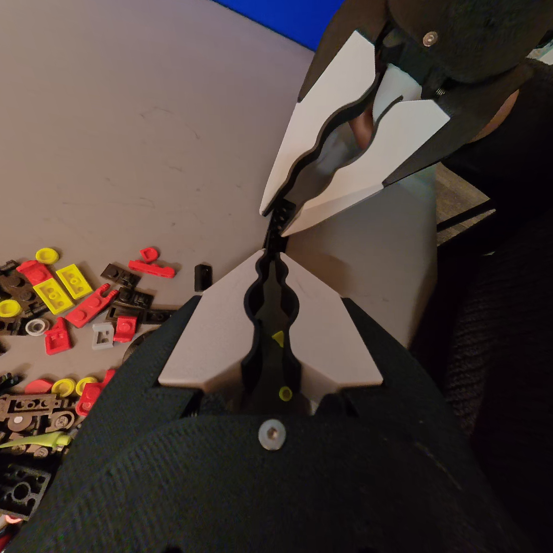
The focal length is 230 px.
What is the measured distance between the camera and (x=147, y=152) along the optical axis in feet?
0.486

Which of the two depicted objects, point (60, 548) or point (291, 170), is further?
point (291, 170)

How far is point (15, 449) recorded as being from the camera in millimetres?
91

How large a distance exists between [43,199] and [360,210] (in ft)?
0.704

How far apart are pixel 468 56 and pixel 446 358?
6.77 inches

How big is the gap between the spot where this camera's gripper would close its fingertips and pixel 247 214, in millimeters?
38

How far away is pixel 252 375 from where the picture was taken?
0.073 m

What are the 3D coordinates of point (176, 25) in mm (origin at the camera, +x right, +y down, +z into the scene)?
(-78, -196, 182)

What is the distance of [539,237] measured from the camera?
0.157m

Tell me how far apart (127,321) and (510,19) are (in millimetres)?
217

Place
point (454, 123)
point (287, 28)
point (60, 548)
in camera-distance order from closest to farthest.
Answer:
1. point (60, 548)
2. point (454, 123)
3. point (287, 28)

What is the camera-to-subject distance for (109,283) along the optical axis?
122mm

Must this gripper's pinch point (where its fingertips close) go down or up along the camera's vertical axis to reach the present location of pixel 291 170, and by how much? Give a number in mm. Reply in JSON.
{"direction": "up", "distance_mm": 46}

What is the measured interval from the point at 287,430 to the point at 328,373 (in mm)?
21

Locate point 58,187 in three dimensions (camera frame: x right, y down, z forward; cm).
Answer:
(-11.7, -4.8, 12.5)

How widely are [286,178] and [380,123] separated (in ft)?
0.180

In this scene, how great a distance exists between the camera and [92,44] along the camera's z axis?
0.152m

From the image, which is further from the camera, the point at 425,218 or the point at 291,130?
the point at 425,218

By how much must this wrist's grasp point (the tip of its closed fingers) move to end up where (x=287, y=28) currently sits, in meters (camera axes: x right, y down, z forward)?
(0.010, -0.222, 0.069)

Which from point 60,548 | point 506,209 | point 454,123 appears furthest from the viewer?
point 506,209

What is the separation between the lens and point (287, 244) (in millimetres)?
170

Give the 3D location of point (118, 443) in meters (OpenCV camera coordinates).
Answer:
(-0.035, 0.037, 0.052)

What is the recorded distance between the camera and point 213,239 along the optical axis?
0.150 m

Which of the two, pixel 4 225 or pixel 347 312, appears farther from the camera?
pixel 4 225

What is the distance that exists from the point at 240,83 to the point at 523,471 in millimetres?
305

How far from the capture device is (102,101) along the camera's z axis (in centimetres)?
14.6

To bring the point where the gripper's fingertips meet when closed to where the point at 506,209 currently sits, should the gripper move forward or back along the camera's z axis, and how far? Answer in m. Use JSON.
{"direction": "forward", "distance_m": 0.103}
